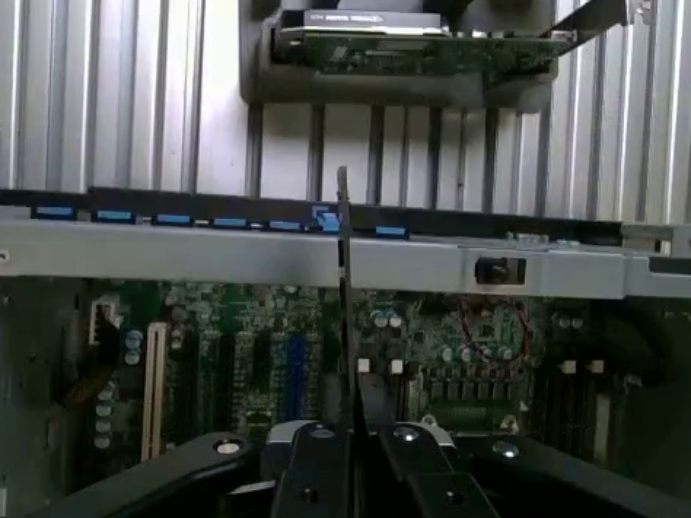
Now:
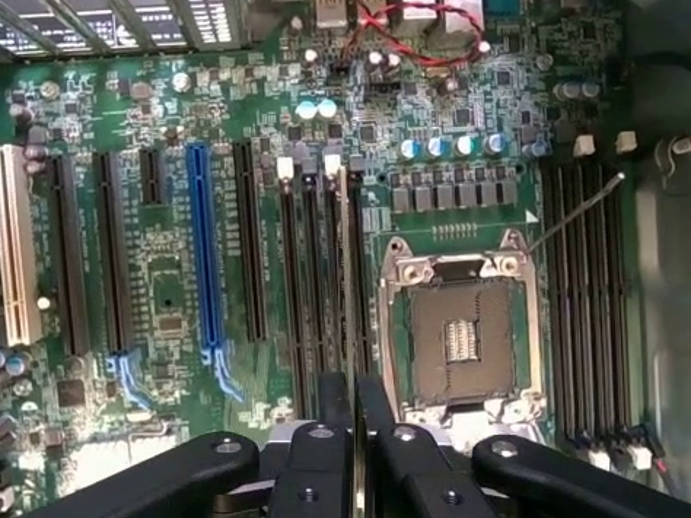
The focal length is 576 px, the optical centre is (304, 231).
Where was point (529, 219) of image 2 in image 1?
[522, 408]
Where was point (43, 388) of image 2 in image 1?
hidden
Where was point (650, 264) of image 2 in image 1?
[601, 449]
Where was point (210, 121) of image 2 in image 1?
[307, 316]
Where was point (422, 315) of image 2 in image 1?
hidden
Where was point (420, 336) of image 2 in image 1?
hidden
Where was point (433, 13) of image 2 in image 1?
hidden
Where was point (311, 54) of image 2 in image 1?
hidden
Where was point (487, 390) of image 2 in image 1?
out of view
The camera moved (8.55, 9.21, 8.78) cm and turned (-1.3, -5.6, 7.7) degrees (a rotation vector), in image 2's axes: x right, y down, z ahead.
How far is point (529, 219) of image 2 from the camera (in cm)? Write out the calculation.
In image 1: (522, 408)
Lens distortion: small
Without the rotation = (522, 408) rotated by (1.3, 5.6, -7.7) degrees = (609, 366)
Shift in y = 366 - 219 = 147 px
Pixels from centre = 366 - 231 = 135 px
Depth = (focal length * move down - pixels from centre * move ahead) / shift = (576 * 9.21 - 135 * 8.78) / 147 = (5304.96 - 1185.3) / 147 = 4119.66 / 147 = 28.0 cm
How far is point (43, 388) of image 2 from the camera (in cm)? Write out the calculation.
In image 1: hidden, so can't triangulate
Depth ~ 26.3 cm
